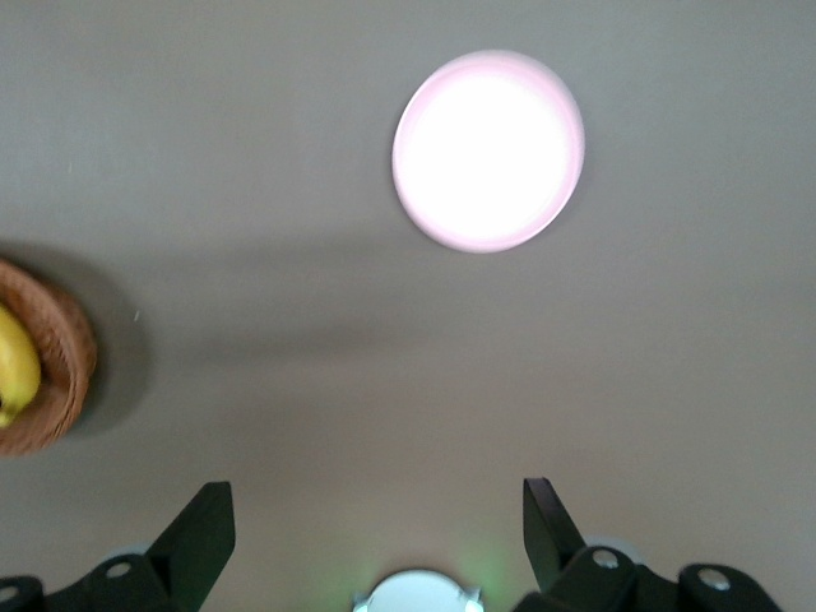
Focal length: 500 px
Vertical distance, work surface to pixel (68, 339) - 7.1 centimetres.
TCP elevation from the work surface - 42.2 centimetres.
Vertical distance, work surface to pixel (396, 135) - 1.5 centimetres.
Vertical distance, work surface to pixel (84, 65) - 0.0 centimetres.
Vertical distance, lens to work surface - 56.4 centimetres.
